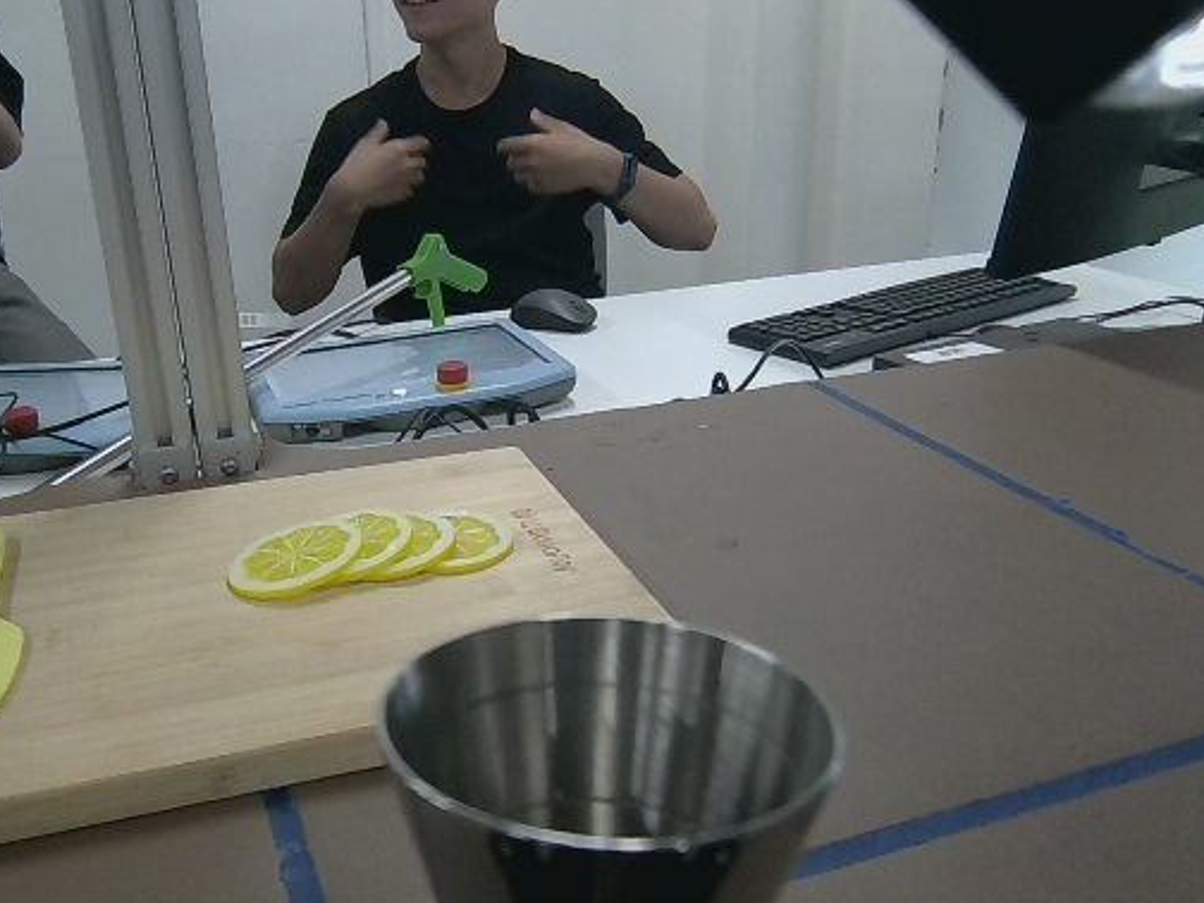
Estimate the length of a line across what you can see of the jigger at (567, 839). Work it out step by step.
Physical size ≈ 3.7 cm
Edge pixels: (416, 839), (801, 839)
Size in pixels = 801 - 416 = 385 px
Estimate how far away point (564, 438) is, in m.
0.670
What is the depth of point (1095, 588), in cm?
47.7
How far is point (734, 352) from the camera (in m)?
1.185
